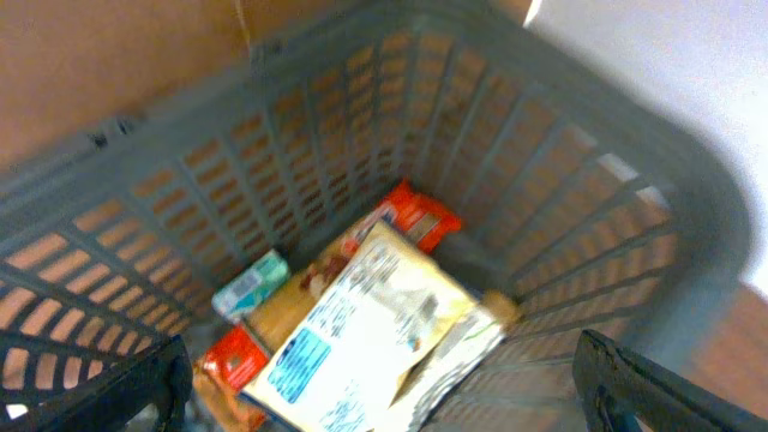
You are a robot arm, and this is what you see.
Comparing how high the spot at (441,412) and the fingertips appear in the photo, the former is lower.
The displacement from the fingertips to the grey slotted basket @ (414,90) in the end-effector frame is 28 millimetres right, 17 millimetres up and 313 millimetres forward.
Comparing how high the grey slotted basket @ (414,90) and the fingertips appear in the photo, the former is higher.
